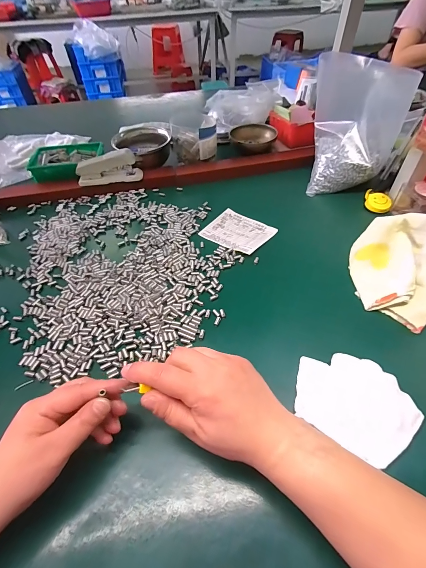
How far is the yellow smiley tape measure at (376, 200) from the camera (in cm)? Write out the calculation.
Edge pixels: (363, 202), (392, 202)
True size: about 5.2 cm
Apparent size = 392 - 363 = 29 px
Focal length: about 290 px
Distance = focal length * true size / apparent size = 290 * 5.2 / 29 = 52.0 cm
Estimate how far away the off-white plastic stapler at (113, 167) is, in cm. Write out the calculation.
Edge pixels: (78, 180), (143, 173)
True size: about 13.0 cm
Apparent size = sqrt((143 - 78)^2 + (180 - 173)^2) = 65 px
Distance = focal length * true size / apparent size = 290 * 13.0 / 65 = 58.0 cm
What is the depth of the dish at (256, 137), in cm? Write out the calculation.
Edge pixels: (230, 140), (277, 135)
True size: about 11.1 cm
Apparent size = sqrt((277 - 230)^2 + (140 - 135)^2) = 47 px
Distance = focal length * true size / apparent size = 290 * 11.1 / 47 = 68.5 cm
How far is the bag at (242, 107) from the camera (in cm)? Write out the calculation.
Edge pixels: (208, 114), (280, 96)
True size: about 18.6 cm
Apparent size = sqrt((280 - 208)^2 + (114 - 96)^2) = 74 px
Distance = focal length * true size / apparent size = 290 * 18.6 / 74 = 72.9 cm
